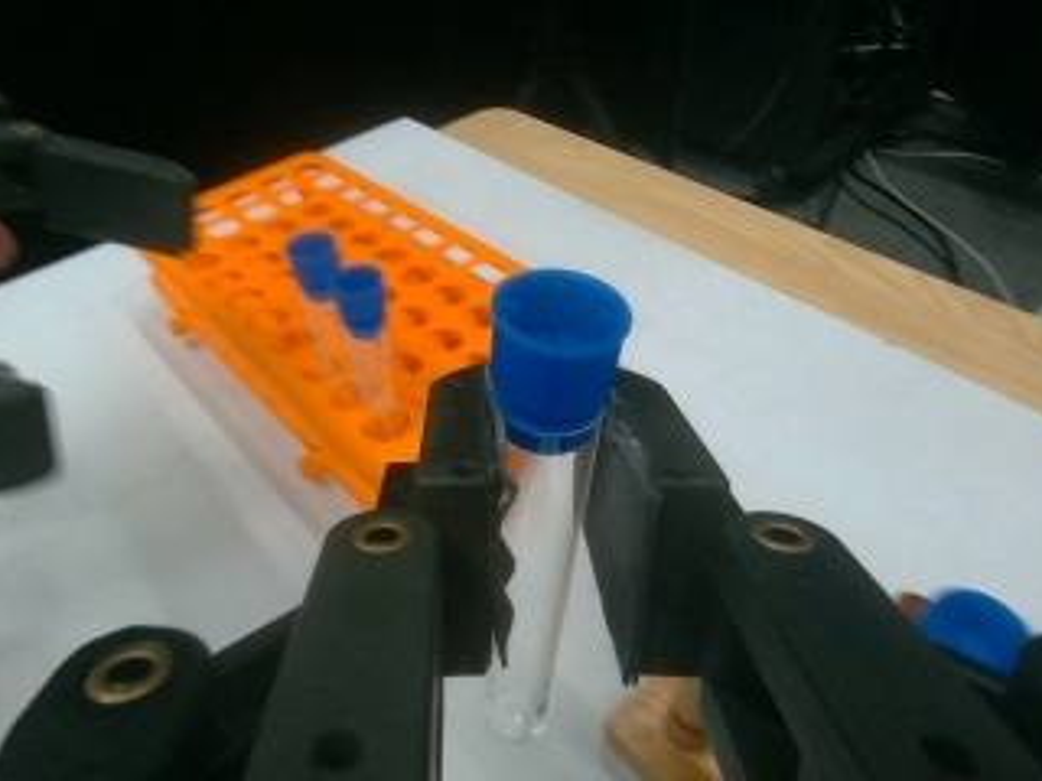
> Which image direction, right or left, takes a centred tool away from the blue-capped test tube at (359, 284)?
Right
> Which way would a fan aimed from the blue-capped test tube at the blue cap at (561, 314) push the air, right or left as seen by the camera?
Right
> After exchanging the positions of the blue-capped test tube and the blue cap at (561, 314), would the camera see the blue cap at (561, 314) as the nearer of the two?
No
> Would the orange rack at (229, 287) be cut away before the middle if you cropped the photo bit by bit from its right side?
No
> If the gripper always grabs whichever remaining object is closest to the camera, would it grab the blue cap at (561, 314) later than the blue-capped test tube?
No
